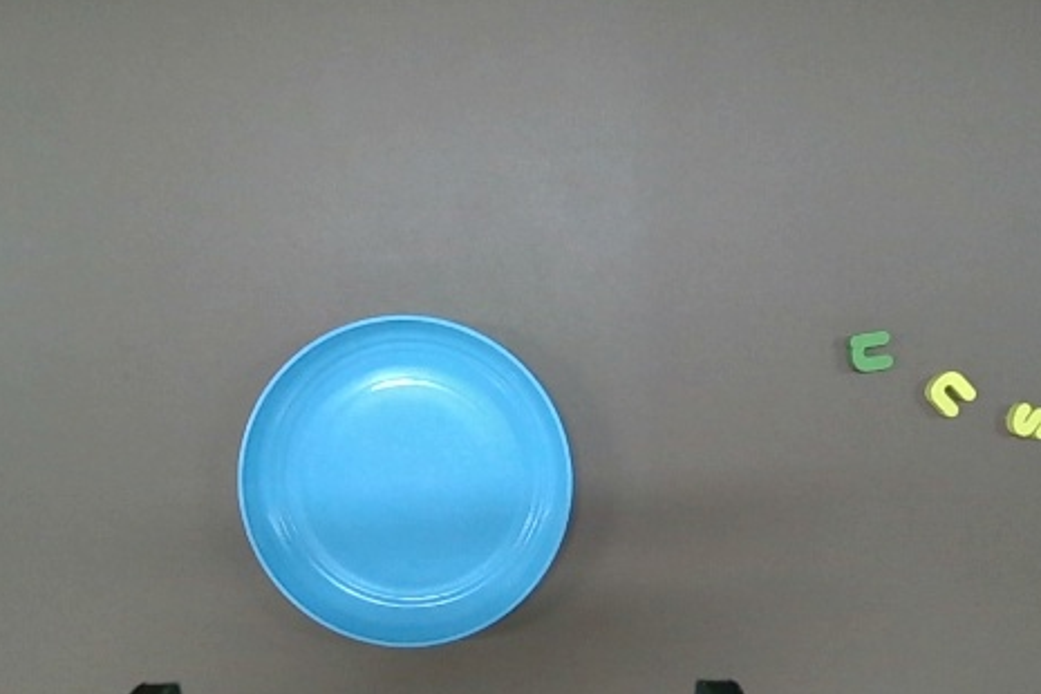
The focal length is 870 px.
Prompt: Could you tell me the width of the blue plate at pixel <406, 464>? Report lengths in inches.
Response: 8 in

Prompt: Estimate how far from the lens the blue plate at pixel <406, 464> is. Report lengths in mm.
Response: 530 mm

